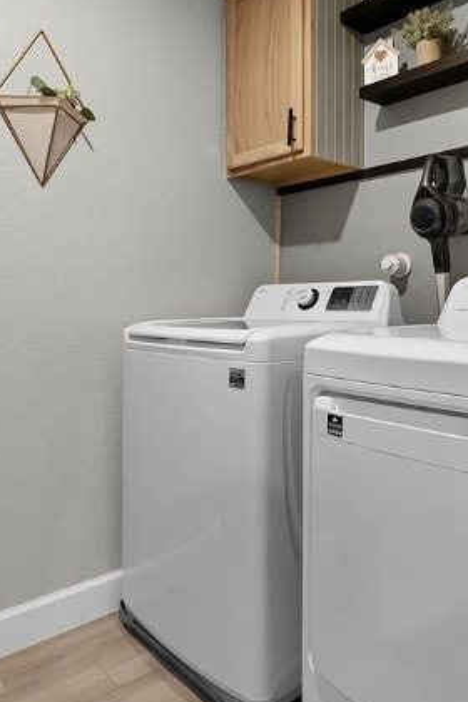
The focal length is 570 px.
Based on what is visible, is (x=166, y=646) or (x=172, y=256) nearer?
(x=166, y=646)

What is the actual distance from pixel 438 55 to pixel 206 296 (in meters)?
1.16

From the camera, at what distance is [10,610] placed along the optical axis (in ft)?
5.80

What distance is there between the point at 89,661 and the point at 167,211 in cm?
151

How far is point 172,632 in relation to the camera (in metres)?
1.64

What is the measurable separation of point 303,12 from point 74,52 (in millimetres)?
803

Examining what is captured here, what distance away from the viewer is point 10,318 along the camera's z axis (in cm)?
174

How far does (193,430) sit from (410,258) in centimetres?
102

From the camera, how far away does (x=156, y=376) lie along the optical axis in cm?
168

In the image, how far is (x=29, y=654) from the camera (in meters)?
1.77

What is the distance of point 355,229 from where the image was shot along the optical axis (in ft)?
7.15

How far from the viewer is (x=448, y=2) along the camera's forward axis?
186 cm

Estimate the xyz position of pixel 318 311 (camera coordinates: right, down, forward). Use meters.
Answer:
(0.29, -0.14, 1.98)

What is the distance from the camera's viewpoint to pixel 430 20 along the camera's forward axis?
70.4 inches

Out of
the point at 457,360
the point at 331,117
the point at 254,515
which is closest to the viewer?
the point at 457,360

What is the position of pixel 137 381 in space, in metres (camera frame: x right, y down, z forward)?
(-0.30, 0.09, 1.77)

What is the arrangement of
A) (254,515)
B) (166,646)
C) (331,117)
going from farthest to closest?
(331,117) > (166,646) > (254,515)

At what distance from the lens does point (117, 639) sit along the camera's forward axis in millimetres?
1849

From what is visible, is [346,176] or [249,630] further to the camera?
[346,176]

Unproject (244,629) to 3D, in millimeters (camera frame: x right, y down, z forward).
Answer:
(26, 670, 1405)

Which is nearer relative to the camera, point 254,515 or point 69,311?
point 254,515

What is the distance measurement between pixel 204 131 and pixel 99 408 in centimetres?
116

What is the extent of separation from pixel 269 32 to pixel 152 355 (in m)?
1.31
